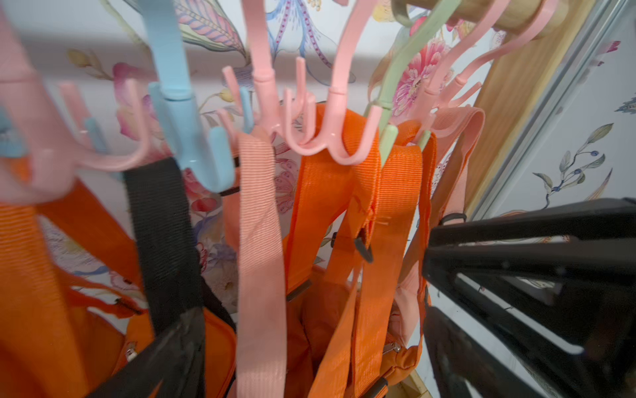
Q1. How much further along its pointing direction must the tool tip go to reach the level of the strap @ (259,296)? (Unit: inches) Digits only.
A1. 1.5

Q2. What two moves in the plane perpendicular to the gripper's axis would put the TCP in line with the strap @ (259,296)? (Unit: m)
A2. left: 0.036, down: 0.032

